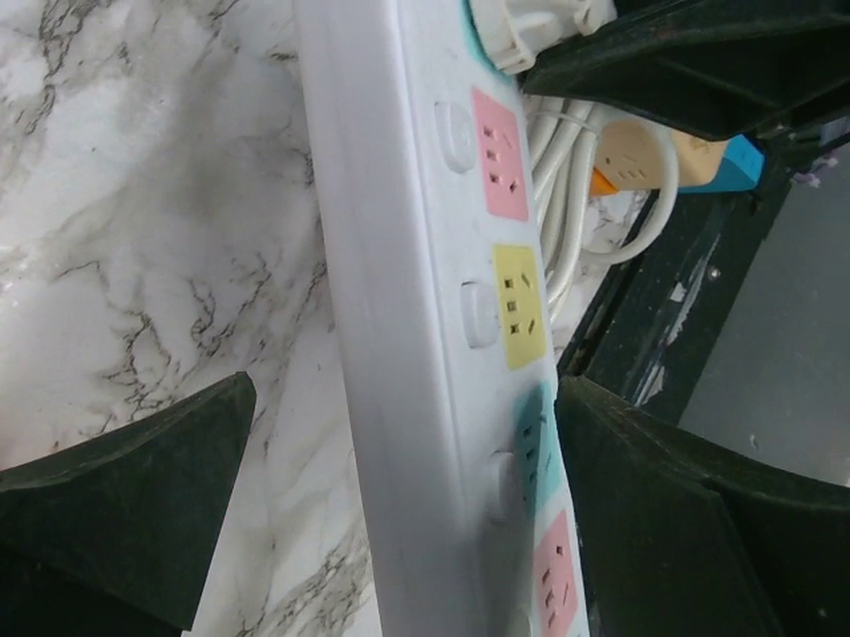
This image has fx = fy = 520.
Between the blue block near (739, 173) and the socket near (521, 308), which object is the closer one to the gripper's fingertips?
the socket
In terms of the image's left and right, which way does the white plug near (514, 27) go to reach the blue block near (739, 173)?
right
In the direction the gripper is pointing, would moving 100 mm leave the fingertips short of the white plug? Reply YES or NO.
NO
Up or down: where is the socket in the image relative to the white plug?
down
